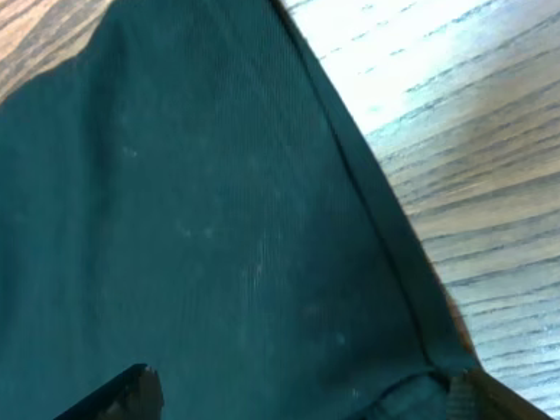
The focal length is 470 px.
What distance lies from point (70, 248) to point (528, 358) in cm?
19.4

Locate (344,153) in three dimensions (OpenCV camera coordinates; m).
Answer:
(0.023, -0.020, 0.163)

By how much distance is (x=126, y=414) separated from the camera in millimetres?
79

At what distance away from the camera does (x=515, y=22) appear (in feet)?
0.447

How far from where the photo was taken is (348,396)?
0.190 meters

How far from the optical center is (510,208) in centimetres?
15.1

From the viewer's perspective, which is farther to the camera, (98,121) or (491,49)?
(98,121)

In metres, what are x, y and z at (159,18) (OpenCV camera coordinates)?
(-0.043, -0.068, 0.170)

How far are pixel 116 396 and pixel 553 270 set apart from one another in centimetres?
14.1

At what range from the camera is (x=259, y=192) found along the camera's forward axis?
0.177 metres

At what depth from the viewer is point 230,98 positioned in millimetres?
170

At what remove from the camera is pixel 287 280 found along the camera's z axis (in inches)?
7.25

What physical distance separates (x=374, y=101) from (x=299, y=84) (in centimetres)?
2.6

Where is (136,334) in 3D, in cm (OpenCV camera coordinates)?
(-6.5, 5.7, 21.6)

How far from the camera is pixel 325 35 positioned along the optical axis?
154 millimetres

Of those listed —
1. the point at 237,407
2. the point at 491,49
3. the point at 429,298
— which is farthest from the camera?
the point at 237,407

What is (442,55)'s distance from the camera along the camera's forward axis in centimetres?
14.5

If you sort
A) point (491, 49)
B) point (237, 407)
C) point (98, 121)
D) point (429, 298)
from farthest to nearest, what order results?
point (237, 407)
point (98, 121)
point (429, 298)
point (491, 49)

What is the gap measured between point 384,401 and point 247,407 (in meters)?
0.062

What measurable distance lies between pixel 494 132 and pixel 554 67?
0.025 meters

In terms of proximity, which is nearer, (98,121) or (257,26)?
(257,26)

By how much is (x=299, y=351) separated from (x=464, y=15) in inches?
5.39

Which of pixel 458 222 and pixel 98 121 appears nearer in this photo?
pixel 458 222
